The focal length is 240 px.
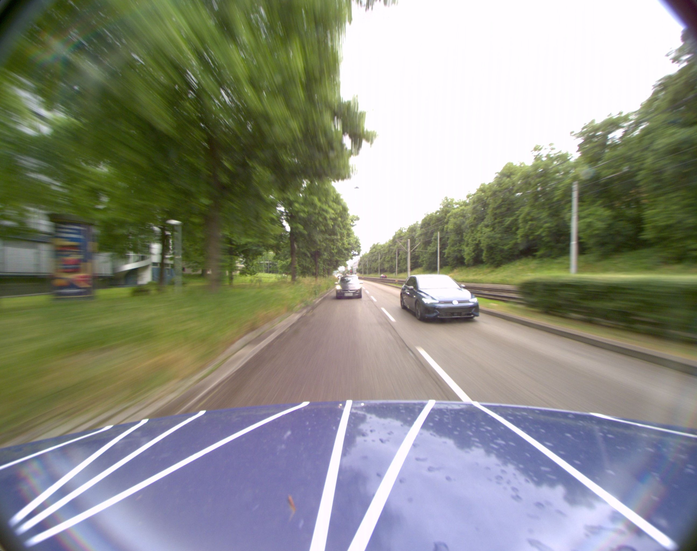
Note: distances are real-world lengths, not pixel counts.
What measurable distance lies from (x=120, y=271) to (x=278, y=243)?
2227cm

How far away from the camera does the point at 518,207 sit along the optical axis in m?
41.5

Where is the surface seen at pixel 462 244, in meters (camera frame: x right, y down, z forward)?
(22.61, -6.80, 48.96)

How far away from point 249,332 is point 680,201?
104 ft

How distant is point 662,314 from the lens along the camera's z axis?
4.77m

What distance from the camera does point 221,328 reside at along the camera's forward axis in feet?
15.9

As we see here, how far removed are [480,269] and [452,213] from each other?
1720 centimetres

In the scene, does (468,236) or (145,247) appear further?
(468,236)

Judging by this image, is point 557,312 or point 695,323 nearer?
point 695,323

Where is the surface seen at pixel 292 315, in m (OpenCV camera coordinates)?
(-2.20, 1.41, 9.40)

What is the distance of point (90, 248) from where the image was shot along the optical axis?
37.5ft

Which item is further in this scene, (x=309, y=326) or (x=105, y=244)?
(x=105, y=244)

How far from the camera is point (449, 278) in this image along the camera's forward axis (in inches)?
1878

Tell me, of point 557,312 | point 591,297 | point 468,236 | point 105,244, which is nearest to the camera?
point 591,297

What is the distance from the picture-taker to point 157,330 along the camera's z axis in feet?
13.8

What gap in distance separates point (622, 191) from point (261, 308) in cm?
3615

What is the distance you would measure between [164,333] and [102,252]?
1610 cm

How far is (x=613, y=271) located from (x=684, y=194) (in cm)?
695

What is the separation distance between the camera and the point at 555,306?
7259 mm

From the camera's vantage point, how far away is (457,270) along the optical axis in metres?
50.2

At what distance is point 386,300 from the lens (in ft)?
47.9

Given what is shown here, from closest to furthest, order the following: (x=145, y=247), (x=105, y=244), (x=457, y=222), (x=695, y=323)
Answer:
(x=695, y=323) < (x=105, y=244) < (x=145, y=247) < (x=457, y=222)

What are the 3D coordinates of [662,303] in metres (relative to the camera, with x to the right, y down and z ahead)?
(6.00, 0.47, 4.69)
